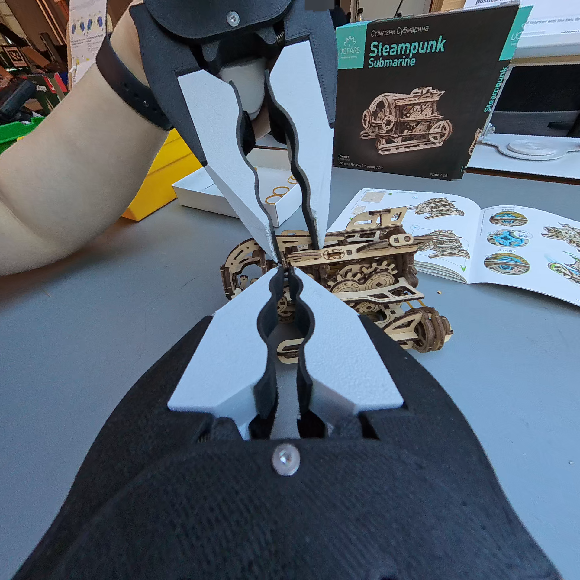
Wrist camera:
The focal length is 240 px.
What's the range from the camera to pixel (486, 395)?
6.3in.
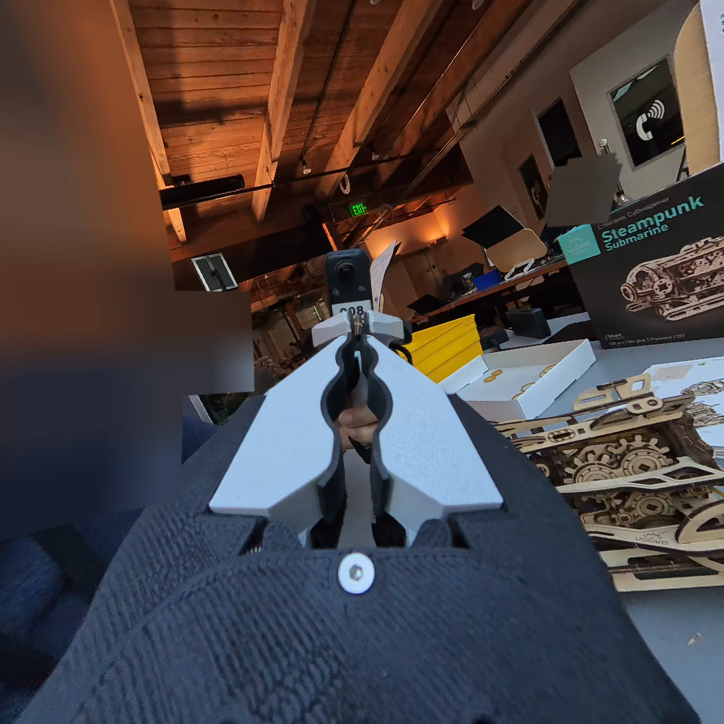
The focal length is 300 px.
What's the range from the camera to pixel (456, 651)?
1.7in.
